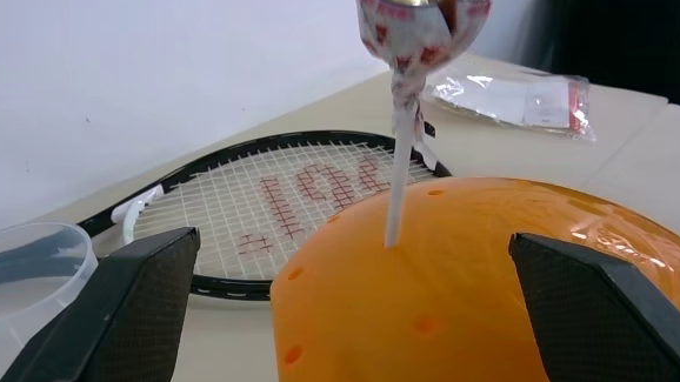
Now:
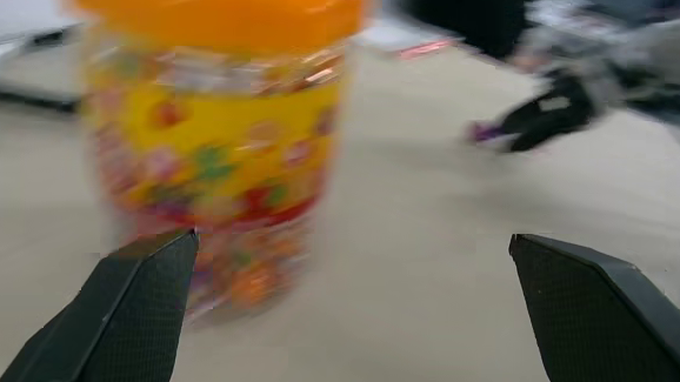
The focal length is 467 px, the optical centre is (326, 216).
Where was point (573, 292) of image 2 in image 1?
on the gripper
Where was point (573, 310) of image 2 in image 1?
on the gripper
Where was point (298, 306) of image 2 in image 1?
out of view
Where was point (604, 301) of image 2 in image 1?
on the gripper
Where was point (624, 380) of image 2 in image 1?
on the gripper
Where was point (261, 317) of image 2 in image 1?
out of view
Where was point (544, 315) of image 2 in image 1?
on the gripper
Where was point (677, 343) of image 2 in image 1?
on the gripper
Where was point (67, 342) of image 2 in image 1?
on the gripper
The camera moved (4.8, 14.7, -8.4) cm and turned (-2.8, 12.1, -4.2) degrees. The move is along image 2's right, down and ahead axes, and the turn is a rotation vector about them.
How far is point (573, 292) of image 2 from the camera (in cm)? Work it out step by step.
Match in image 1: it moves with the camera, so can't triangulate
Estimated depth ~ 7.9 cm
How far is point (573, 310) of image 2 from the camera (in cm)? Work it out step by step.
Match in image 1: it moves with the camera, so can't triangulate
Estimated depth ~ 7.8 cm
